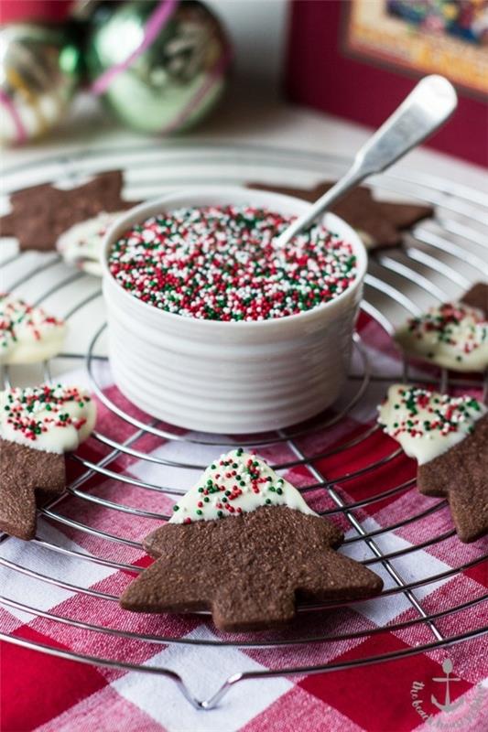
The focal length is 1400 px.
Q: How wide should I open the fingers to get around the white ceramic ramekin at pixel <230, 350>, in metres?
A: About 0.079 metres
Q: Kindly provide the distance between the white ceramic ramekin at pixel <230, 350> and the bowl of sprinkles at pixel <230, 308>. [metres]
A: About 0.017 metres
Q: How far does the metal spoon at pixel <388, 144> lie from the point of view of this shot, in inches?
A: About 19.7 inches
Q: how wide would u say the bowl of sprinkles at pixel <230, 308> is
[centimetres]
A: About 8.2 centimetres
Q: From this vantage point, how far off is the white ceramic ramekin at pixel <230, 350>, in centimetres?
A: About 43.4 centimetres
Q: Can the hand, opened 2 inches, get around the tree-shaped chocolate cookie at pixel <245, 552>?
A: No
